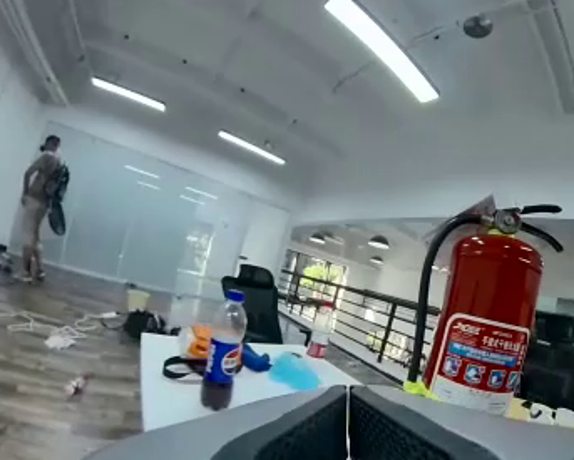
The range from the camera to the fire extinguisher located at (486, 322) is 0.22 m.
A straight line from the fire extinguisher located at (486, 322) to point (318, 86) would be 4.00 m long.
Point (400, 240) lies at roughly 4.77 m from the camera.
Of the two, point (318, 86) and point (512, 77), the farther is point (318, 86).
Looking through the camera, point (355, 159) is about 4.60 m away.
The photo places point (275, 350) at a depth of 0.86 m.
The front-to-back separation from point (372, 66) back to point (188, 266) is 2.10 m.
